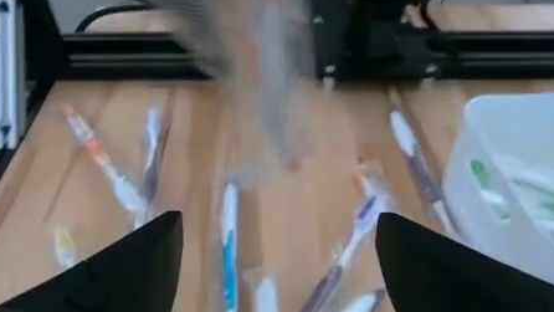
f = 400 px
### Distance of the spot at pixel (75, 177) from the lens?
roughly 341 millimeters

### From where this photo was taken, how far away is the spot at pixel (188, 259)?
roughly 293 millimeters

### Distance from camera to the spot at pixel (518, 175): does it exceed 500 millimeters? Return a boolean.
false

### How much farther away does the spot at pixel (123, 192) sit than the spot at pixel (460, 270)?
roughly 236 millimeters

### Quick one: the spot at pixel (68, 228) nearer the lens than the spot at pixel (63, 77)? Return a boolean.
true

